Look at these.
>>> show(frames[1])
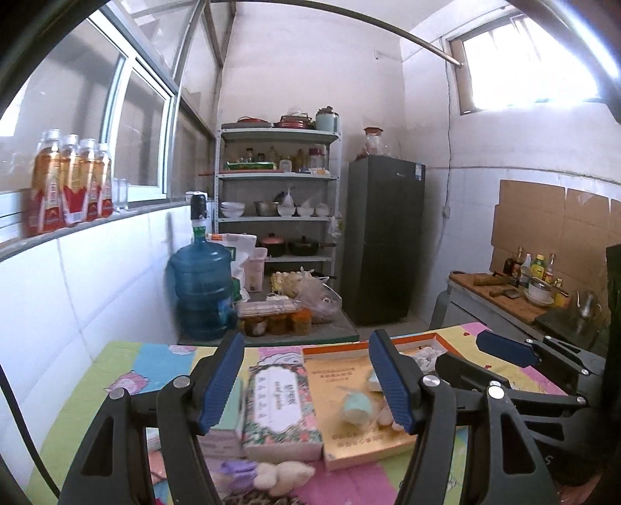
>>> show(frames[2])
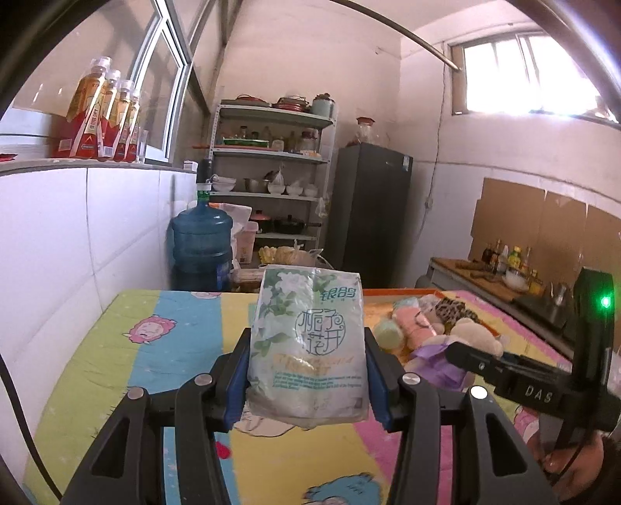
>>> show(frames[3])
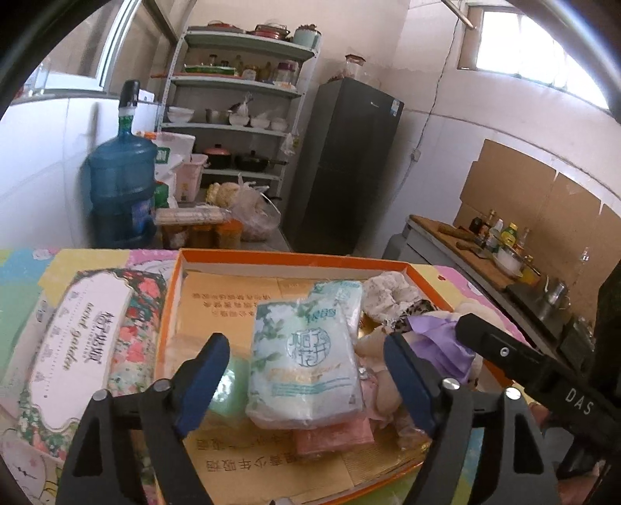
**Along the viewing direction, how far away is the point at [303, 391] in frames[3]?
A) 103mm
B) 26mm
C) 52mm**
A

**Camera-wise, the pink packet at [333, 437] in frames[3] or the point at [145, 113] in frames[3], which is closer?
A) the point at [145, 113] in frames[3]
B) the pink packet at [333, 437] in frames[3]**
B

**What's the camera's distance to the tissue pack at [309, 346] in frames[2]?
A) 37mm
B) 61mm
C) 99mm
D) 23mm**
C

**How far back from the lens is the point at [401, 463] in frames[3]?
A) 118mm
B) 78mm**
A

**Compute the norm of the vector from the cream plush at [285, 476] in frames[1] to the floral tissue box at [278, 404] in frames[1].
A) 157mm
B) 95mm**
B

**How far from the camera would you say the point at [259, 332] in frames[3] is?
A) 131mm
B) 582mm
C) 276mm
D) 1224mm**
A

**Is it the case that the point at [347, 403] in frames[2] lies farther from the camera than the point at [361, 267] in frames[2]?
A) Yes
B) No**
B

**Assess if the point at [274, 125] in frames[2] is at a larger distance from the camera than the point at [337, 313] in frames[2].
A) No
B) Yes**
B

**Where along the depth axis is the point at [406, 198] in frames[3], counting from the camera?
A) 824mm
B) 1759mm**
B

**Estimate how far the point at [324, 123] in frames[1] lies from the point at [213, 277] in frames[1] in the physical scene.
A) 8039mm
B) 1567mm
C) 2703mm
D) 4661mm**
B

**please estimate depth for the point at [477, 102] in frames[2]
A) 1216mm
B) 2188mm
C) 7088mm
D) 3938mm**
A

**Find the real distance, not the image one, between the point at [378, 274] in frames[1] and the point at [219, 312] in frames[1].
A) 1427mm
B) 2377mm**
A

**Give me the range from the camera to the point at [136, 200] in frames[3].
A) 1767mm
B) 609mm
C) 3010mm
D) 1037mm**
B

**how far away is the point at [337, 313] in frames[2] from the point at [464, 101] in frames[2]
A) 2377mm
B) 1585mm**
A

